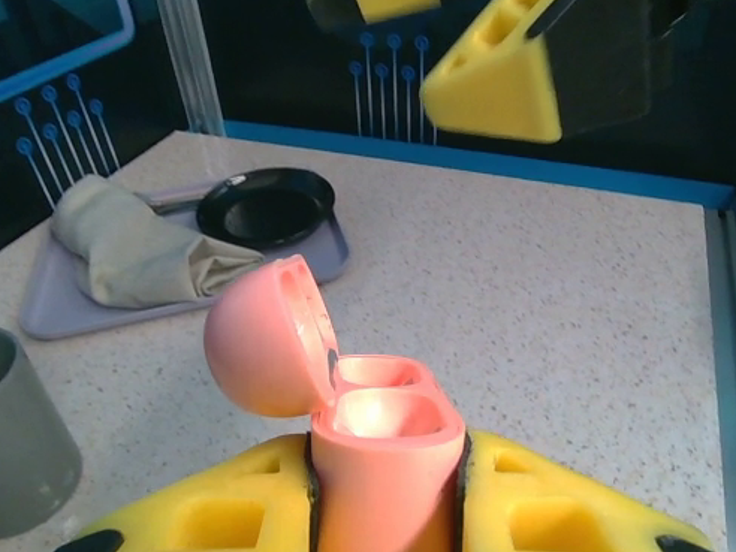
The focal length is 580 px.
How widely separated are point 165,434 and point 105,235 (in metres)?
0.236

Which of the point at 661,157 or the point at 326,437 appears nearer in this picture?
the point at 326,437

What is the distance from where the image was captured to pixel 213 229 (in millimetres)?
606

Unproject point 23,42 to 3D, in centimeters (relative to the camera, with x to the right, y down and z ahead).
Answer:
(-37.1, -25.1, 61.8)

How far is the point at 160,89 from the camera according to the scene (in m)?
0.813

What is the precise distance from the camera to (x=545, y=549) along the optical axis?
0.066 meters

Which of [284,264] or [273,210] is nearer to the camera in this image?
[284,264]

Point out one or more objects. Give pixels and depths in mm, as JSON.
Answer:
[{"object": "lilac tray", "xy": [50, 310], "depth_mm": 547}, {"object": "crumpled cloth", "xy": [132, 252], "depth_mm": 566}, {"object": "black dish", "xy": [268, 207], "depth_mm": 644}, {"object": "salmon-pink charging case", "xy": [379, 489], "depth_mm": 72}]

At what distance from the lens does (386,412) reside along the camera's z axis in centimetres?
8.3

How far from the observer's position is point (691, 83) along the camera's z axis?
2.008 ft

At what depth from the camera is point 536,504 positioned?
0.229 ft

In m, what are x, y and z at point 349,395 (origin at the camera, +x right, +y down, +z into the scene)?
(-0.003, 0.017, 0.082)

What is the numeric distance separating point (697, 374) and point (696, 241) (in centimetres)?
18.3

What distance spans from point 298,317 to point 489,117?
114 millimetres

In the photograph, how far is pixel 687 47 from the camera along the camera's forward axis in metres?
0.594

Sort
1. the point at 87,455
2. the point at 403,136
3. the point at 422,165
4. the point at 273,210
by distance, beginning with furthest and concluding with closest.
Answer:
1. the point at 403,136
2. the point at 422,165
3. the point at 273,210
4. the point at 87,455

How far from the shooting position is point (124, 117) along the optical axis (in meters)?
0.766

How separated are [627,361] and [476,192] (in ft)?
0.911
